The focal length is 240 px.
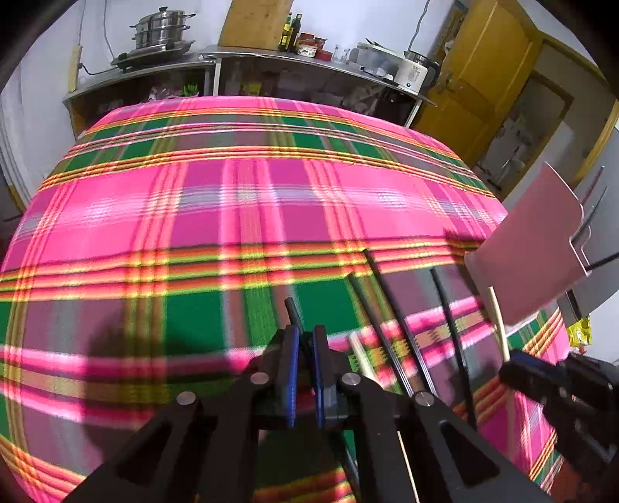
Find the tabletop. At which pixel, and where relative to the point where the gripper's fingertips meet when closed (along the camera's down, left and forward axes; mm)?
(240, 217), offset (-73, 47, 33)

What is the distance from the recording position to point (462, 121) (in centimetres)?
111.5

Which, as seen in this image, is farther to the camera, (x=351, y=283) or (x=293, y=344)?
(x=351, y=283)

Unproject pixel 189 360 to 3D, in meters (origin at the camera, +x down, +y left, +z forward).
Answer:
(0.046, 0.061, 0.106)

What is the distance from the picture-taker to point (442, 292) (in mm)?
171

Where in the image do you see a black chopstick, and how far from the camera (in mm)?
(293,309), 136 mm

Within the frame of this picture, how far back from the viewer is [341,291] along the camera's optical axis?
0.498ft

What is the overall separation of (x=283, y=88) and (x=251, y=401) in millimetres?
1441

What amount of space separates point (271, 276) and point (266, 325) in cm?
3.2

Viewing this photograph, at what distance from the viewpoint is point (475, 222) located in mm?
265

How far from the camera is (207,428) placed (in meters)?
0.06

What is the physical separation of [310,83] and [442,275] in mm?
1378

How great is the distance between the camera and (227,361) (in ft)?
0.37

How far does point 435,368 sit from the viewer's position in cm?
13.6

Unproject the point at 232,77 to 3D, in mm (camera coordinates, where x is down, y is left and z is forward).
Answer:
(-1002, 384, 884)

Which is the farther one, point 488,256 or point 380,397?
point 488,256

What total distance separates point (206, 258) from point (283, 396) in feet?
0.33

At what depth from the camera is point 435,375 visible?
0.437 feet

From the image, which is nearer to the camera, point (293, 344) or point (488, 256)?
point (293, 344)
